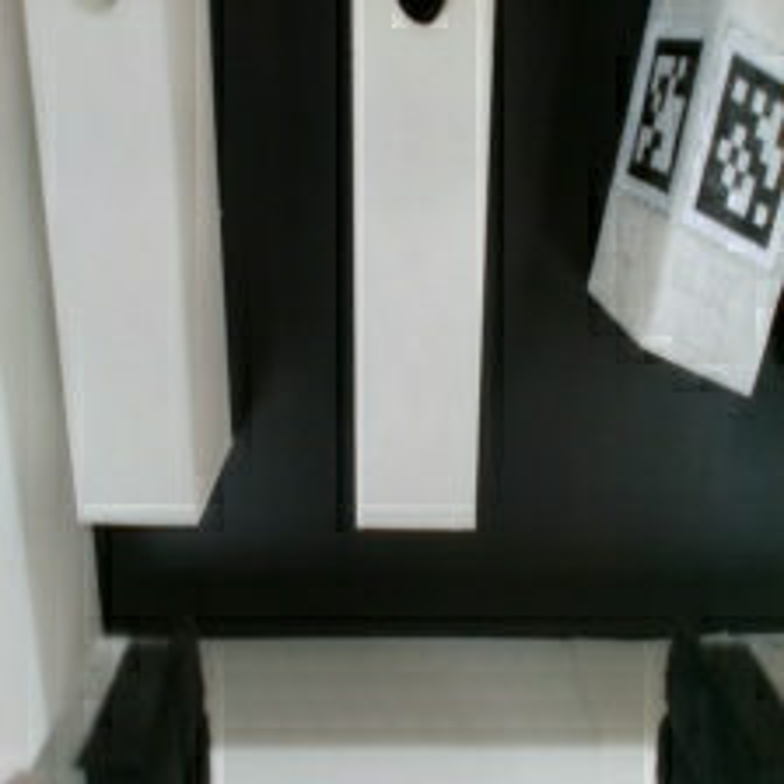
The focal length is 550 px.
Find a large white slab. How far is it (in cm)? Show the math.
Location: (421, 92)
Edges: (355, 264), (484, 264)
Apparent span = 484 - 355 = 129 px
True span ≈ 3.1 cm
Distance = focal length · true span / apparent span = 550 · 3.1 / 129 = 13.2 cm
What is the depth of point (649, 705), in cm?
16.7
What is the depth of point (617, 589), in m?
0.176
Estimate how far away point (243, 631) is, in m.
0.179
